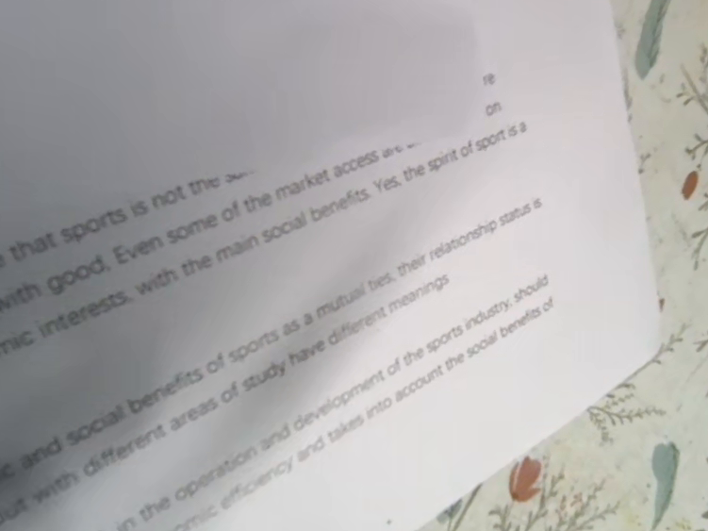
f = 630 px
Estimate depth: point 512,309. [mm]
Approximately 157 millimetres.
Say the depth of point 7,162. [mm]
Approximately 110 millimetres.
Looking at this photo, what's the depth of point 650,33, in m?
Approximately 0.161 metres.
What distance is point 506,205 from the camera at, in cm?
Approximately 15.1 centimetres.
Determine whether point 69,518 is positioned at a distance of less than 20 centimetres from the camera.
Yes.
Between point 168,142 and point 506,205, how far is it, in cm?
Approximately 7.7 centimetres.
